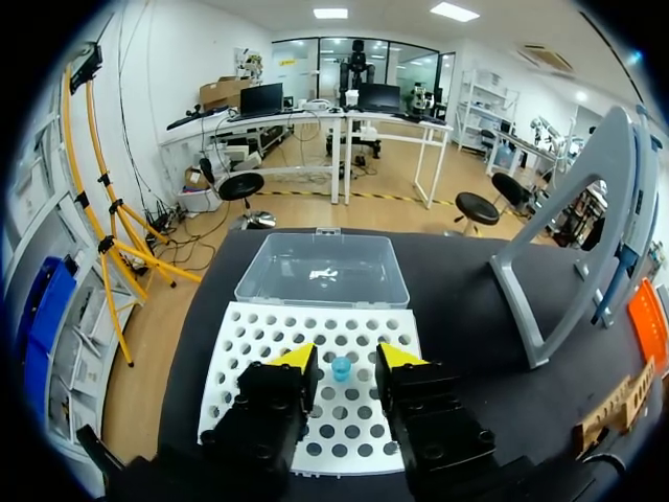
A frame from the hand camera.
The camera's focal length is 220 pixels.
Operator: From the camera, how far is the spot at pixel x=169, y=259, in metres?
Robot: 1.283 m
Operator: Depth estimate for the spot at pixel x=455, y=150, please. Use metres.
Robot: 3.404 m
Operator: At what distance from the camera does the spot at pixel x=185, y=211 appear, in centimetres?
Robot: 165.7 cm
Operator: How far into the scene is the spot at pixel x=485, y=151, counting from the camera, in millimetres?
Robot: 3353 mm
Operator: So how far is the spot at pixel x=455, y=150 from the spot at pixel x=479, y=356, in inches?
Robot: 170.8 in
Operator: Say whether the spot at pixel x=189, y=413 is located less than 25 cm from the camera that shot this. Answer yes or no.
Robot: Yes
